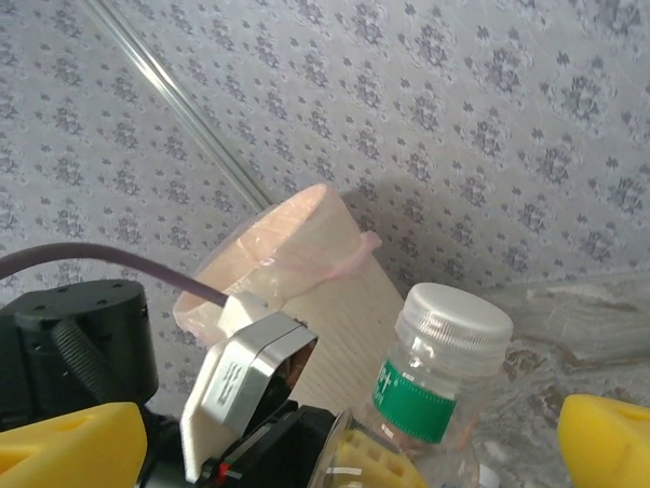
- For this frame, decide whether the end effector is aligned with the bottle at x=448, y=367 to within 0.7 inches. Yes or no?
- No
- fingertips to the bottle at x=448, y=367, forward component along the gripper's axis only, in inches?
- 1.8 inches along the approach axis.
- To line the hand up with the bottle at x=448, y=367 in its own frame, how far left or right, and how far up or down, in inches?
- The gripper should go 1.3 inches to the right and 0.9 inches down.
